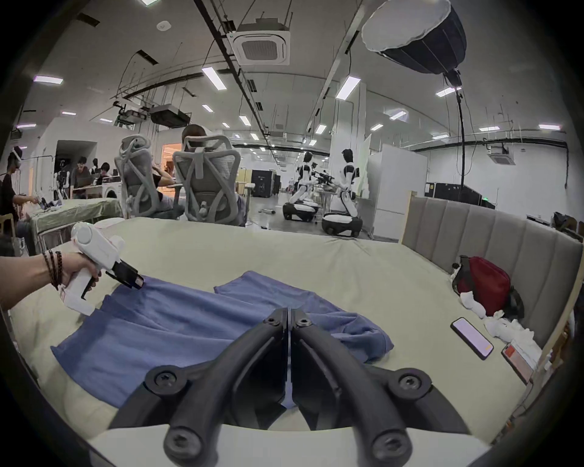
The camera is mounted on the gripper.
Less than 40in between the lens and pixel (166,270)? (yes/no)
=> yes
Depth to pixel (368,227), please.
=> ~123.2in
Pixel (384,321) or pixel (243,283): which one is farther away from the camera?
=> pixel (243,283)
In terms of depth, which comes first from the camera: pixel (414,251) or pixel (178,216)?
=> pixel (414,251)
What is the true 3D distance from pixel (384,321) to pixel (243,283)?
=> ~14.7in
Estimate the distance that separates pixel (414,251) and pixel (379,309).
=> ~28.9in
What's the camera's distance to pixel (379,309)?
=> ~15.2in
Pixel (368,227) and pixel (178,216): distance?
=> ~121.4in
